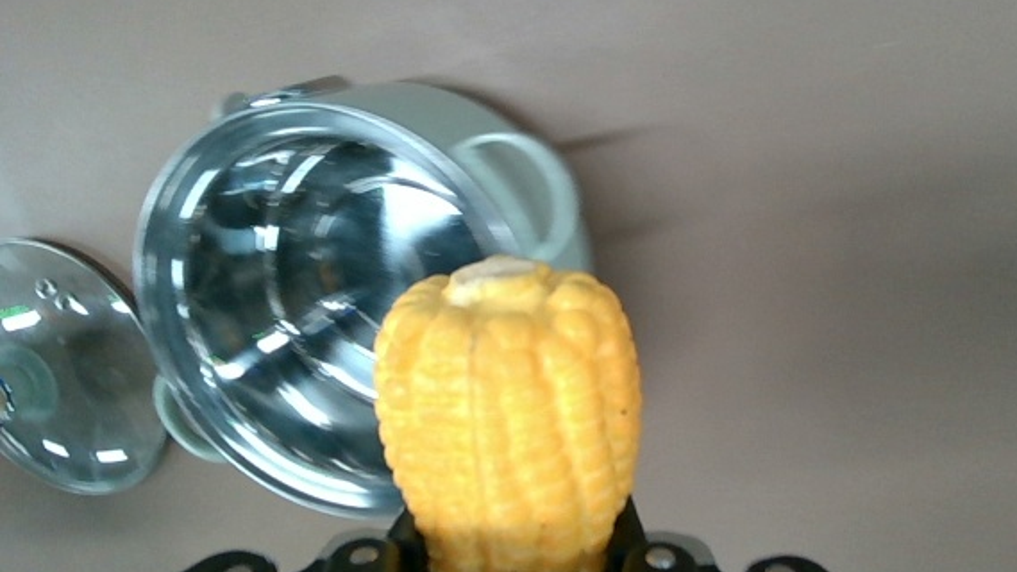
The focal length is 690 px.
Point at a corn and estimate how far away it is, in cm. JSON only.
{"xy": [506, 378], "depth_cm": 10.9}
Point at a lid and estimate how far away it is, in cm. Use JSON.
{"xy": [81, 426], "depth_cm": 60.3}
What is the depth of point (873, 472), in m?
0.462
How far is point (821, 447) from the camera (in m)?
0.466
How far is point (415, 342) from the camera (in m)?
0.115
